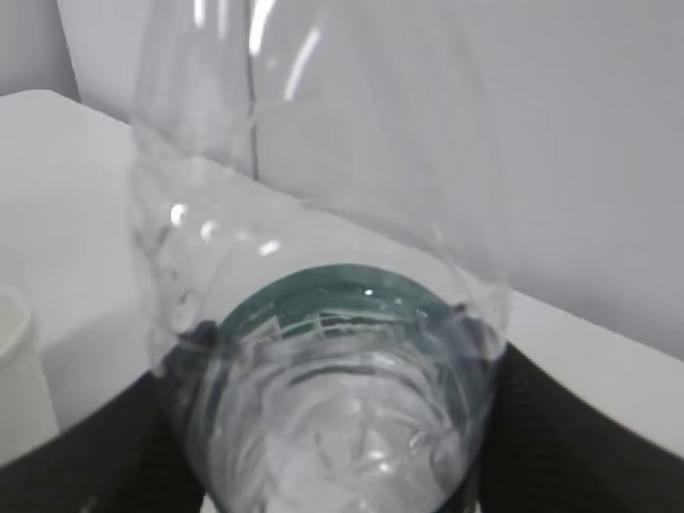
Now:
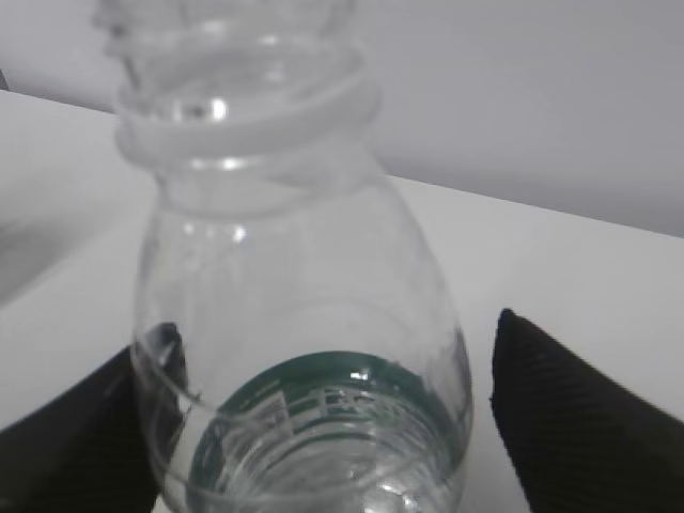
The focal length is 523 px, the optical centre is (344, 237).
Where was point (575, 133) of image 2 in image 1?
[598, 267]
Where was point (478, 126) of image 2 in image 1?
[512, 240]
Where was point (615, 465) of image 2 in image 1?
on the gripper
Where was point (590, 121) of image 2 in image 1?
[613, 261]
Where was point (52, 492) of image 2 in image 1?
on the gripper
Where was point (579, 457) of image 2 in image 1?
on the gripper
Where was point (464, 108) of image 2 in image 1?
[502, 223]
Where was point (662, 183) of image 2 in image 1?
[669, 327]
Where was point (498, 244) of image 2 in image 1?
hidden
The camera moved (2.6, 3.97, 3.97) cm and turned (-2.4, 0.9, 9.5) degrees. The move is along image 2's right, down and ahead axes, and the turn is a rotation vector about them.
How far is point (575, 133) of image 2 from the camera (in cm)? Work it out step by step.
Match in image 1: (598, 267)
Lens distortion: small
Without the rotation = (598, 267) rotated by (2.4, -0.9, -9.5) degrees = (588, 204)
Parallax in y = 204 − 133 = 71 px
Pixels from centre = 204 − 237 = -33 px
Depth = (focal length × move down − pixels from centre × move ahead) / parallax = (523 × 3.97 − (-33) × 3.97) / 71 = (2076.31 − (-131.01)) / 71 = 2207.32 / 71 = 31.1 cm
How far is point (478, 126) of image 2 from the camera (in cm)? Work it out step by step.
Match in image 1: (512, 240)
Lens distortion: small
Without the rotation = (512, 240) rotated by (2.4, -0.9, -9.5) degrees = (500, 191)
Parallax in y = 191 − 126 = 65 px
Pixels from centre = 191 − 237 = -46 px
Depth = (focal length × move down − pixels from centre × move ahead) / parallax = (523 × 3.97 − (-46) × 3.97) / 65 = (2076.31 − (-182.62)) / 65 = 2258.93 / 65 = 34.8 cm
